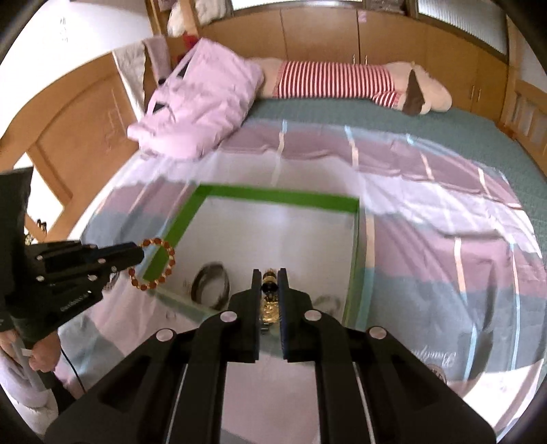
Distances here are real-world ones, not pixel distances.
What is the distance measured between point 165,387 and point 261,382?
0.229 m

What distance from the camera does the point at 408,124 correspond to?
0.576m

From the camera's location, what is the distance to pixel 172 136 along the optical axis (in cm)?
53.1

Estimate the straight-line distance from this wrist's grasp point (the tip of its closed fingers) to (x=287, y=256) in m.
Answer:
0.204

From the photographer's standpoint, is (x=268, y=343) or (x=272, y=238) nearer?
(x=268, y=343)

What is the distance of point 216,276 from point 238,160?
324mm

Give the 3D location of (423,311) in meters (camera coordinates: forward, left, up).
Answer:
(0.227, -0.225, -0.131)

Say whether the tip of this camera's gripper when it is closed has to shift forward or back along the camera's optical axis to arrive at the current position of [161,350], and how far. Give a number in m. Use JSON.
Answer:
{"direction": "back", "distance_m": 0.073}

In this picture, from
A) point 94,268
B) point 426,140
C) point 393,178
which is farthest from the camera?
point 426,140

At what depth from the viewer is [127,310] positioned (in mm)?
297

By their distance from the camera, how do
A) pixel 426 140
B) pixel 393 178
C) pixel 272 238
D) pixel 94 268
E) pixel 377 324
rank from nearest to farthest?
pixel 94 268 < pixel 377 324 < pixel 272 238 < pixel 393 178 < pixel 426 140

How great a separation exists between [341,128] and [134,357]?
2.214 feet

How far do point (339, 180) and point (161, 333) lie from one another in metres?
0.420

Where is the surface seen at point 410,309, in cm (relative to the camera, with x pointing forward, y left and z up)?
(23.6, -20.3, -12.6)

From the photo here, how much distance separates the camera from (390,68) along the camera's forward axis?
626 mm

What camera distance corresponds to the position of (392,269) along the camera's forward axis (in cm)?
28.1

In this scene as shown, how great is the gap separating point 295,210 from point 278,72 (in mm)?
757

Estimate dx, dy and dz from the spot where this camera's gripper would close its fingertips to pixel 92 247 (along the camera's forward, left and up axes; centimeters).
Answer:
(1.9, 17.4, 1.2)

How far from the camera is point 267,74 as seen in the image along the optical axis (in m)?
0.750

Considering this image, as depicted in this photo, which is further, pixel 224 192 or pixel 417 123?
pixel 417 123

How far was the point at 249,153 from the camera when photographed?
0.543 metres

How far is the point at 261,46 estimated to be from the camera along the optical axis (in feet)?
2.736

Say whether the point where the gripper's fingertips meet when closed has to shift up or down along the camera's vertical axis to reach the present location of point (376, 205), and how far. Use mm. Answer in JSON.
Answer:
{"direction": "up", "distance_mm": 68}

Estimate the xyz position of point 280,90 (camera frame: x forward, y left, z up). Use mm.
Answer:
(789, -43, 575)

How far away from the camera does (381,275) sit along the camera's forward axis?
27.9cm

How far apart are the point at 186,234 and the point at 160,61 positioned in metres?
0.798

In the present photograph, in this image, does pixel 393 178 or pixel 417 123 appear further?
pixel 417 123
